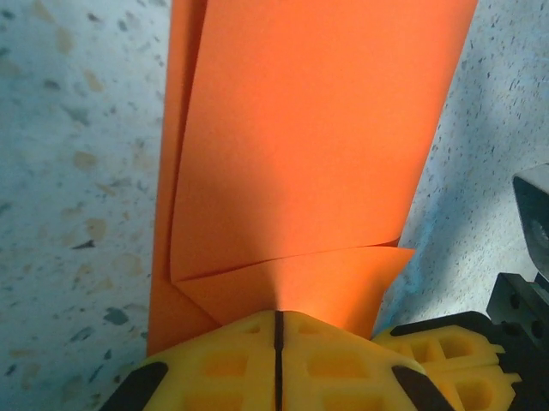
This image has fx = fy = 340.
| fingertips → the orange paper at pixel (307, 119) | 6 cm |
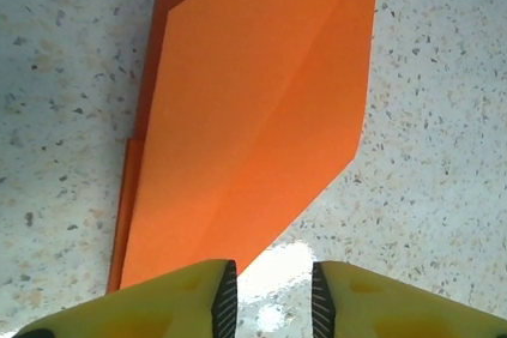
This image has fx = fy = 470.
| fingertips → the layered orange paper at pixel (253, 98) | 8 cm |
